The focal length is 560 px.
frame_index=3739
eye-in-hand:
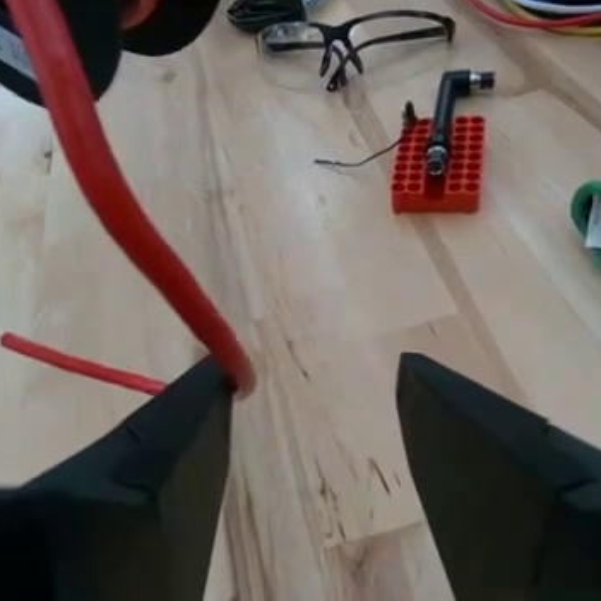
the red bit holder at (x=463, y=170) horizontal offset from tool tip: right 95 millimetres
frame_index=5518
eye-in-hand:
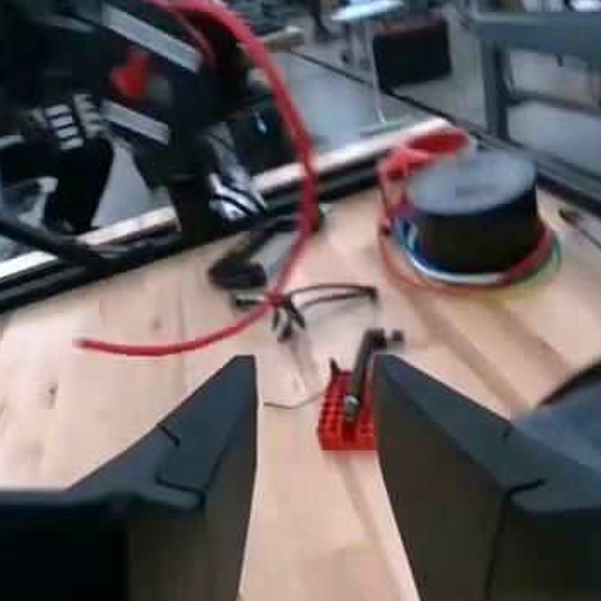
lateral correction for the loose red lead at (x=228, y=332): left
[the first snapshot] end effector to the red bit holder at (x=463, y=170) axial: 197 millimetres
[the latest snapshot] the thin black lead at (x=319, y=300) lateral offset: right 43 millimetres
